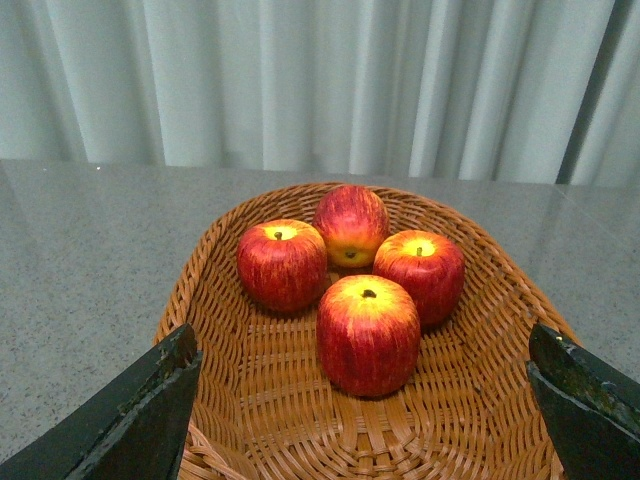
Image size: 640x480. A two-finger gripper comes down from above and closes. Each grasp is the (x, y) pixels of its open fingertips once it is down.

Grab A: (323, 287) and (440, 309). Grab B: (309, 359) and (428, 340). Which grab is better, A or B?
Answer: B

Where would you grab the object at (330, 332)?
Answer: [[301, 327], [433, 346]]

